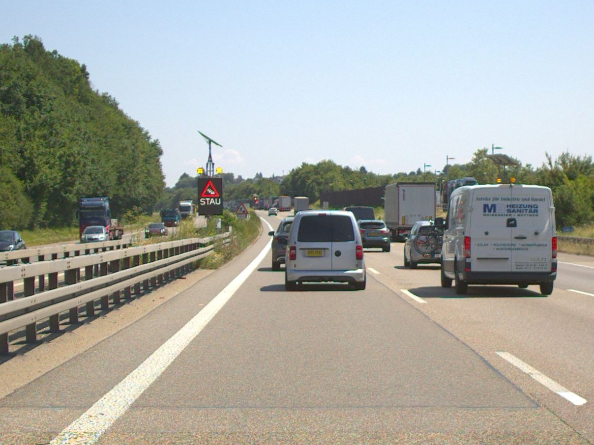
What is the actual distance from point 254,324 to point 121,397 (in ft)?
34.3

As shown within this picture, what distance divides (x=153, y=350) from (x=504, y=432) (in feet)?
26.4

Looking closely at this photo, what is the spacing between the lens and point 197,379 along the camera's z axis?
16243 mm

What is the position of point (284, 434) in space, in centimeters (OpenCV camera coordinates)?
(-9, 152, 1212)

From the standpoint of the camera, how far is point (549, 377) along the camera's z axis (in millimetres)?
16548

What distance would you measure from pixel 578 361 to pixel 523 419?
18.4 feet

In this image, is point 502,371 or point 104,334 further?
point 104,334

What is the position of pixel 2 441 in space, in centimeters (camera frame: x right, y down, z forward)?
(-204, 151, 1170)

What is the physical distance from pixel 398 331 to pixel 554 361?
5.18 metres

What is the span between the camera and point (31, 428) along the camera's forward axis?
489 inches

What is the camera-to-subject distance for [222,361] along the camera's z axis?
18331 millimetres

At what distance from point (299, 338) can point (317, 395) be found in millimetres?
7073

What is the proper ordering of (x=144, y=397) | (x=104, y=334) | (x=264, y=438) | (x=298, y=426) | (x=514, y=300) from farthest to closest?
(x=514, y=300)
(x=104, y=334)
(x=144, y=397)
(x=298, y=426)
(x=264, y=438)

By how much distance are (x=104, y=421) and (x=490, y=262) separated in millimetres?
21055

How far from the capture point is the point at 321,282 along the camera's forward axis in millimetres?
35944

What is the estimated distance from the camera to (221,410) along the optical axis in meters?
13.7

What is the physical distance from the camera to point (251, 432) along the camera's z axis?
1225 centimetres

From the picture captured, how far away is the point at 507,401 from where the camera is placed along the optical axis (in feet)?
47.0

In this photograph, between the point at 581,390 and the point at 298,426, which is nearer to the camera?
the point at 298,426

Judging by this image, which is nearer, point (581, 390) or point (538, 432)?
point (538, 432)

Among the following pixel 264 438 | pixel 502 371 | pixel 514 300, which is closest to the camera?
pixel 264 438

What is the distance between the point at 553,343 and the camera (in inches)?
831

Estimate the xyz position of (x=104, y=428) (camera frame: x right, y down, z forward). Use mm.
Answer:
(-1417, 1506, 12423)
